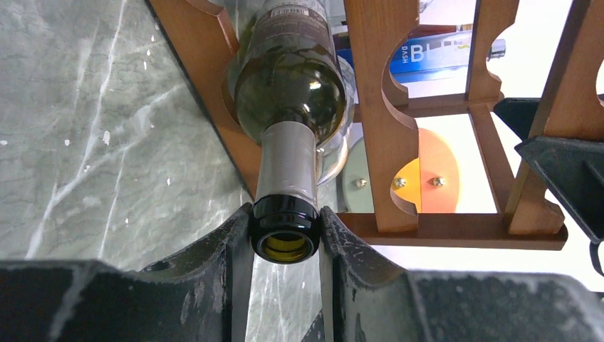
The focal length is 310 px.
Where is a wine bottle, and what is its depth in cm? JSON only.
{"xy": [290, 96], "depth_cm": 15.9}
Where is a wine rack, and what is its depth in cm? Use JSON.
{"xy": [525, 227], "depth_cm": 25.0}
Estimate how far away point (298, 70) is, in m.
0.159
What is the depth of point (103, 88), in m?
0.154
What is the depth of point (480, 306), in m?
0.031
